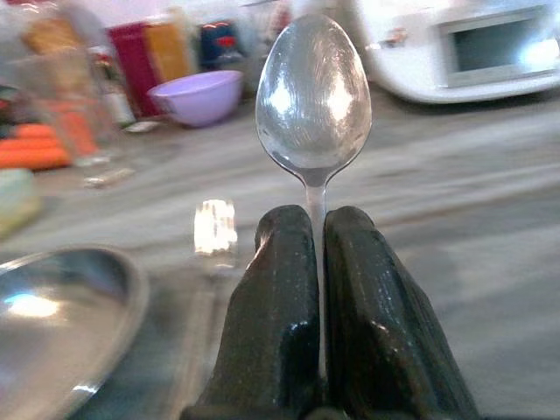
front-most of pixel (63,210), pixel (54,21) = Pixel (63,210)
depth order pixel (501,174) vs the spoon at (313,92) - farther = Pixel (501,174)
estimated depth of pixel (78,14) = 64.2 centimetres
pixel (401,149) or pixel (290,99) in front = Pixel (290,99)
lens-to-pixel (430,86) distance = 40.3 centimetres
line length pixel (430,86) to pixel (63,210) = 42.5 centimetres
